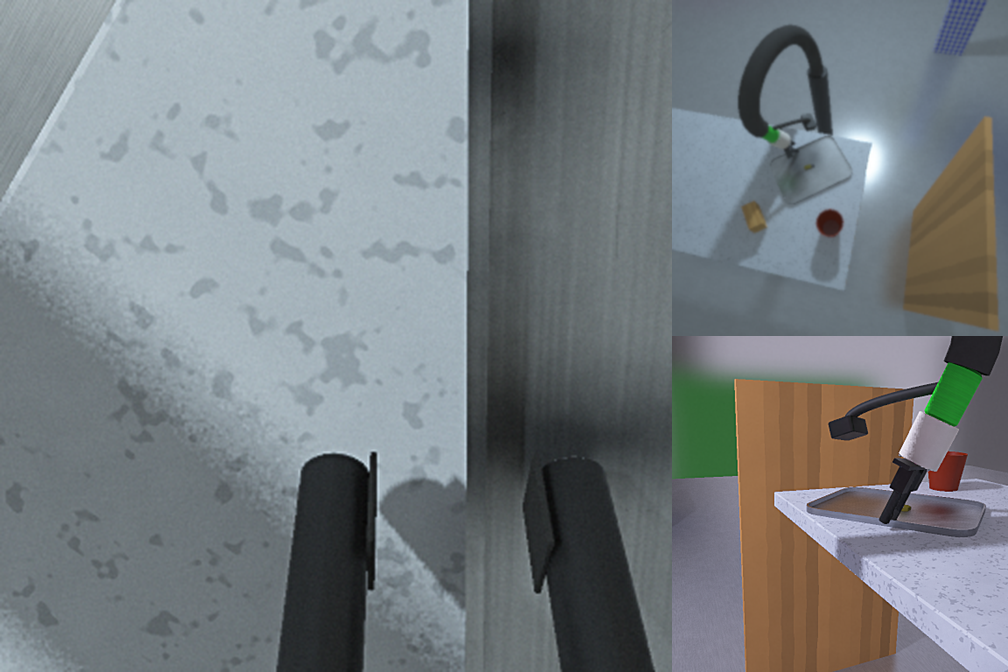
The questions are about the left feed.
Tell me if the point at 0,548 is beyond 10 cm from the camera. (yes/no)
Yes
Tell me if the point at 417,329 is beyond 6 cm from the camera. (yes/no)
Yes
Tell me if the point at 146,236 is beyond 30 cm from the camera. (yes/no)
No
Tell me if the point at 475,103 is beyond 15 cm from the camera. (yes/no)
No
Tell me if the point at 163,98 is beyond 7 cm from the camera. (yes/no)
Yes
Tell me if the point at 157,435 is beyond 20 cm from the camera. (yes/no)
No
